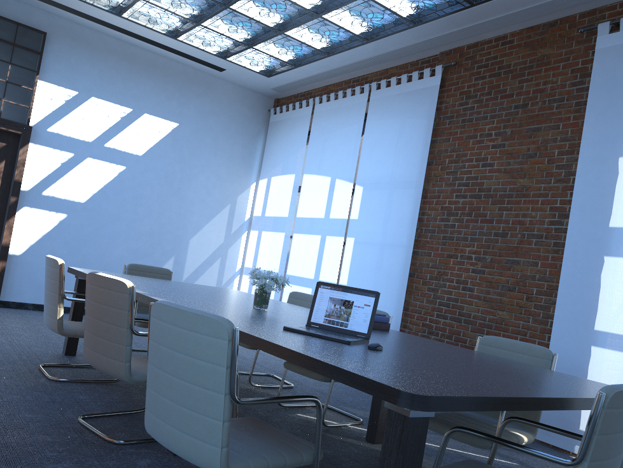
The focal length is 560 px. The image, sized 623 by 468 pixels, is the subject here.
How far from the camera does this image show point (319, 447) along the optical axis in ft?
7.56

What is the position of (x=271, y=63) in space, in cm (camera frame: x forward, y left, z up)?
(819, 58, 245)

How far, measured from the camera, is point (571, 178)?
5179 millimetres

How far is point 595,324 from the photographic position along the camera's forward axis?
15.3ft

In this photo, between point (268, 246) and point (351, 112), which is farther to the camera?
point (268, 246)

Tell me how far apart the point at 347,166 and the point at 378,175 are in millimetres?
674

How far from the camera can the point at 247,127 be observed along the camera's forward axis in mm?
9524

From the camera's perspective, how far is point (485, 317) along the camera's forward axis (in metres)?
5.63

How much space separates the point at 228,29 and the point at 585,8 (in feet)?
13.5

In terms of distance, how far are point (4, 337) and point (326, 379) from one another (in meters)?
3.44

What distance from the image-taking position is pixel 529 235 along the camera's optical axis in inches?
213

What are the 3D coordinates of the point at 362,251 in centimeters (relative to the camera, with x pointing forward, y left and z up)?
(717, -65, -22)

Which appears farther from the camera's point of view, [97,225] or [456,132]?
[97,225]

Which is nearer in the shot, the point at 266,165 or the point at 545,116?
the point at 545,116

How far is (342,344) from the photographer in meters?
2.73

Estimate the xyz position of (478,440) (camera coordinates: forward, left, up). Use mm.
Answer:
(3040, -914, -1129)

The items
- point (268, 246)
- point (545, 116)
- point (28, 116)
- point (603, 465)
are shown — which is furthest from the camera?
point (268, 246)

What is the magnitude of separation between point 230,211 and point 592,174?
586 cm

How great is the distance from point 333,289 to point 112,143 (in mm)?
6086

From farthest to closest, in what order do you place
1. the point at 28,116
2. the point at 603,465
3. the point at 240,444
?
the point at 28,116, the point at 240,444, the point at 603,465

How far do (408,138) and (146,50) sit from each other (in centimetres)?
427

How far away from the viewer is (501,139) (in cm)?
588

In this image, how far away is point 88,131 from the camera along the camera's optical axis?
803cm
